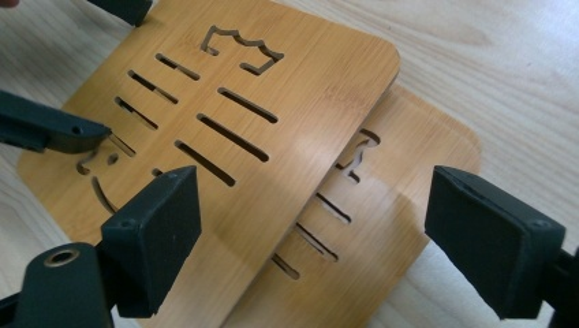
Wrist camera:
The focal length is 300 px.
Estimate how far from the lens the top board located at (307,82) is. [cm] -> 11.3 centimeters
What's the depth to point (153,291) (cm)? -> 6.3 centimeters
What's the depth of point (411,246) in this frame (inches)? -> 4.5 inches
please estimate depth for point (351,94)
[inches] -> 4.1 inches
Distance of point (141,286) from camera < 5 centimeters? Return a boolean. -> false
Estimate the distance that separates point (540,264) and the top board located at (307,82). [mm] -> 86 millimeters
